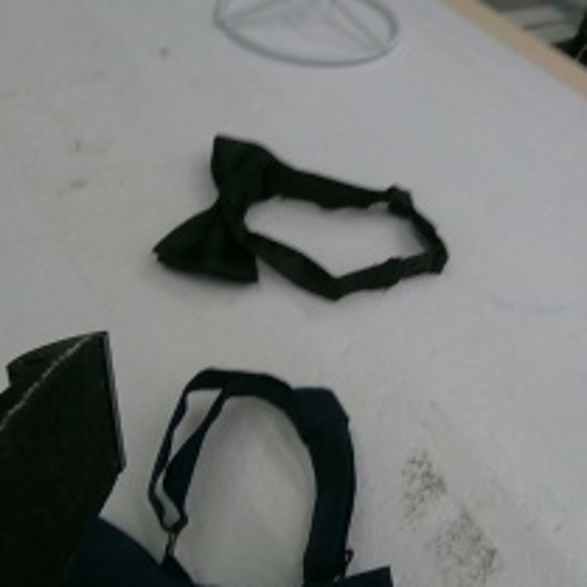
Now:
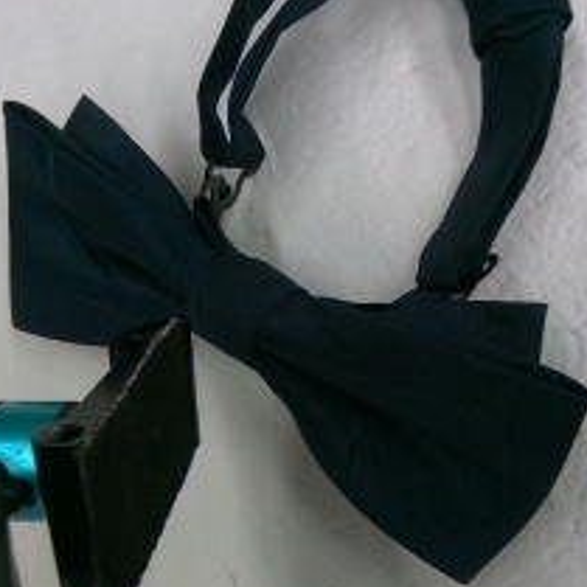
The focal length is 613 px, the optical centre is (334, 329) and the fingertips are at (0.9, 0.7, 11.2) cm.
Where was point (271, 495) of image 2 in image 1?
out of view
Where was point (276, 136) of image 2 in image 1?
[190, 506]
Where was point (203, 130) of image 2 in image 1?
[156, 510]
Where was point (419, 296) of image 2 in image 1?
[314, 584]
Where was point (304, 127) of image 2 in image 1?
[206, 497]
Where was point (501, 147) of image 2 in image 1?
[332, 490]
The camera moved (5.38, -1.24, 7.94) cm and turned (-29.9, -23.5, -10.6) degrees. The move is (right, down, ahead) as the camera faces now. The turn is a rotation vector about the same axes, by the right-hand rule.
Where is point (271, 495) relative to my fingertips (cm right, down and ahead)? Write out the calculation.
In image 1: out of view, so can't triangulate
Depth ≈ 12.7 cm
Right of the camera = (x - centre x) × depth / focal length = (271 - 334) × 12.7 / 613 = -1.3 cm
Down from the camera = (y - centre y) × depth / focal length = (495 - 329) × 12.7 / 613 = 3.4 cm
Offset = (right, down, depth) - fingertips = (-1.3, 3.4, 12.7) - (0.9, 0.7, 11.2) = (-2.2, 2.7, 1.5) cm
Between the fingers? no
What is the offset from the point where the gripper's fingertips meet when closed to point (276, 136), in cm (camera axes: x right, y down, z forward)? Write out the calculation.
In image 1: (190, 506)
Lens distortion: small
Without the rotation = (190, 506) rotated by (29.9, 23.5, 10.6) degrees = (451, 170)
Shift in x = 451 - 276 = 175 px
Pixels from centre = 451 - 334 = 117 px
Depth = (focal length × move right - pixels from centre × move ahead) / shift = (613 × 5.38 - 117 × 7.94) / 175 = (3297.94 - 928.98) / 175 = 2368.96 / 175 = 13.5 cm
Right of the camera = (x - centre x) × depth / focal length = (276 - 334) × 13.5 / 613 = -1.3 cm
Down from the camera = (y - centre y) × depth / focal length = (136 - 329) × 13.5 / 613 = -4.3 cm
Offset = (right, down, depth) - fingertips = (-1.3, -4.3, 13.5) - (0.9, 0.7, 11.2) = (-2.2, -5.0, 2.3) cm
Between the fingers? no
